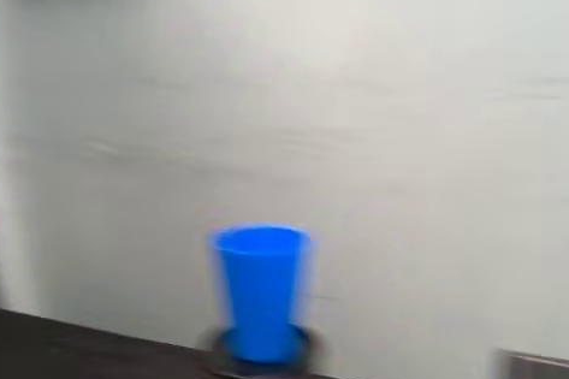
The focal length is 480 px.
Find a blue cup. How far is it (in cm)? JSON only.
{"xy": [260, 256], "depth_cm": 28.3}
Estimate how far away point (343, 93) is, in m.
0.644
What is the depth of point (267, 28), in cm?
65.0
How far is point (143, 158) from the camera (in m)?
0.787
